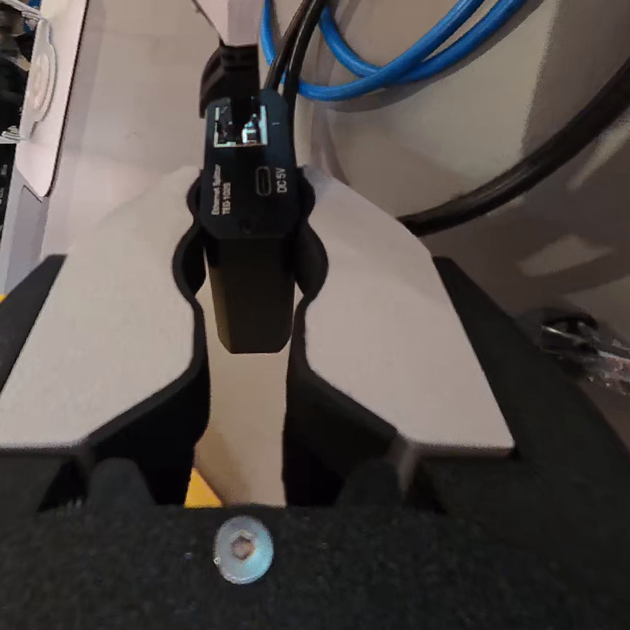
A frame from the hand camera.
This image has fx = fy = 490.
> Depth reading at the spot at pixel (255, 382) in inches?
about 9.4 inches
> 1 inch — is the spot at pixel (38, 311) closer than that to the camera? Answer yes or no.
no
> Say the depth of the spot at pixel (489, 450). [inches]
about 2.8 inches
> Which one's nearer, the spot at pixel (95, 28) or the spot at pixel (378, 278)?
the spot at pixel (378, 278)
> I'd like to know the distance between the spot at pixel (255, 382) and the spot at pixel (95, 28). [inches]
about 14.1 inches
